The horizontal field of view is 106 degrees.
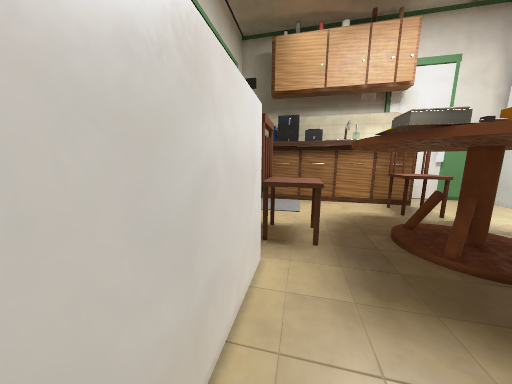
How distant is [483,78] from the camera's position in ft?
9.235

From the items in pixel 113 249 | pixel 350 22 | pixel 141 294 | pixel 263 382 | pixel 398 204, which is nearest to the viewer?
pixel 113 249

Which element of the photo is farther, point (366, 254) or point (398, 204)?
point (398, 204)

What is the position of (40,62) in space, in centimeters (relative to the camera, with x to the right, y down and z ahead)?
(-18.9, -11.3, 16.7)

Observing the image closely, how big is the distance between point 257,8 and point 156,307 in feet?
12.710

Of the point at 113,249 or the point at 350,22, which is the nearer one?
the point at 113,249

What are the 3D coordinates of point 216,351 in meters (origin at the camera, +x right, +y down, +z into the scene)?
(-0.119, 0.481, 0.576)

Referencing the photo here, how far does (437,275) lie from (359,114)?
285.3 centimetres

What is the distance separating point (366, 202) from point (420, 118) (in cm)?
223.3

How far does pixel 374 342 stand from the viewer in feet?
2.131

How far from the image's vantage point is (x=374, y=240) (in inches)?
58.95

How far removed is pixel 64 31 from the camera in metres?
0.183

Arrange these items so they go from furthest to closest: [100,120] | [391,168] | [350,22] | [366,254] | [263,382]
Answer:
[350,22] → [391,168] → [366,254] → [263,382] → [100,120]

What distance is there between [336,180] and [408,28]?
224.6cm

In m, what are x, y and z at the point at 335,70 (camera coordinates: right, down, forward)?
(1.197, -1.830, 2.876)

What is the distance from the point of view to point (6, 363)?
15.5 centimetres

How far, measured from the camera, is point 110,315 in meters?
0.241

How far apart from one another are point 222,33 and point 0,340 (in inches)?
136.92

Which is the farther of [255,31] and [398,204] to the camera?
[255,31]

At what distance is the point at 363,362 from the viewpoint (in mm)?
585

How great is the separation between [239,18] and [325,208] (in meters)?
3.256

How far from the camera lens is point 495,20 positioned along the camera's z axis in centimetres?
269.2

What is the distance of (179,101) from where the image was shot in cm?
35.6
